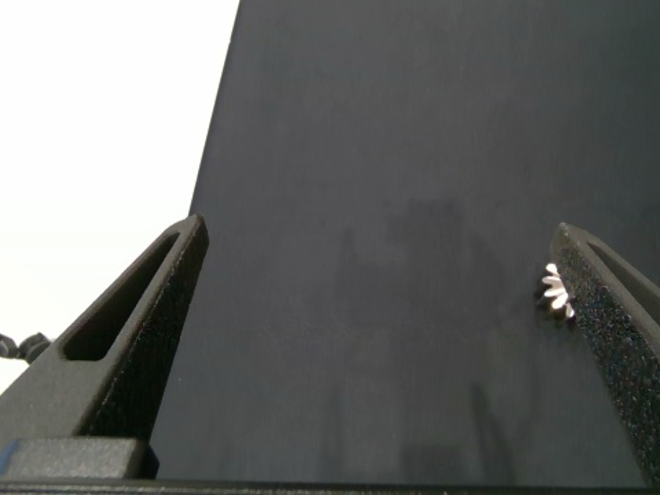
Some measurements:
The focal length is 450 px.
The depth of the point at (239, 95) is 47.5 centimetres.
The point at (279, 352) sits 36.3 centimetres from the camera.
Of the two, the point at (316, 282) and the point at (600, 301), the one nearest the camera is the point at (600, 301).
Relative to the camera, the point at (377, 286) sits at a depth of 36.6 centimetres.
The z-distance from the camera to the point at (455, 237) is 36.9 centimetres.
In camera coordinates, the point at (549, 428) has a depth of 30.4 centimetres.
